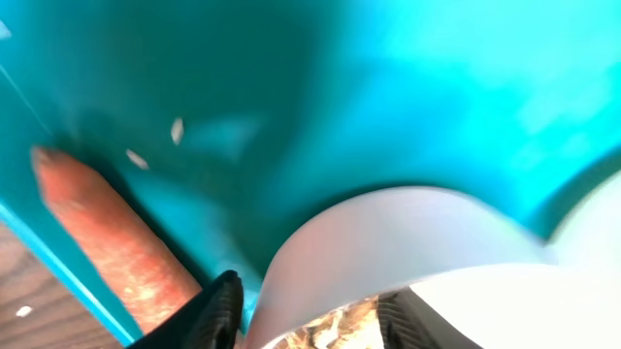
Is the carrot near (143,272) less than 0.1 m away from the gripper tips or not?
yes

